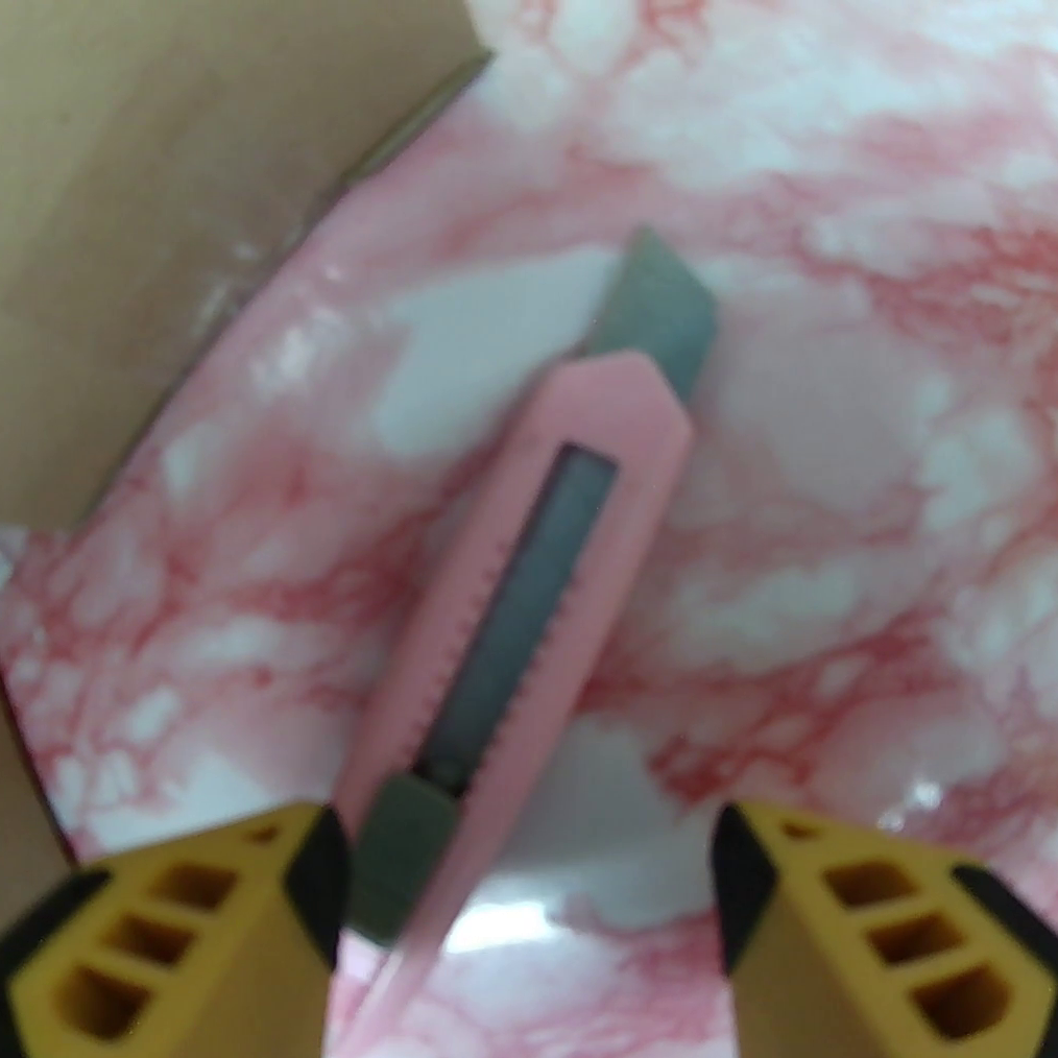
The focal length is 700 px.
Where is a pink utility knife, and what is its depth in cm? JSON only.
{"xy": [495, 658], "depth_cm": 10.0}
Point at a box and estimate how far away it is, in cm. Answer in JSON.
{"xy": [115, 168], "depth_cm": 7.4}
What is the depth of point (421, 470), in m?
0.12
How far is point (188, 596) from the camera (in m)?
0.12
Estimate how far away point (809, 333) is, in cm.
10.5
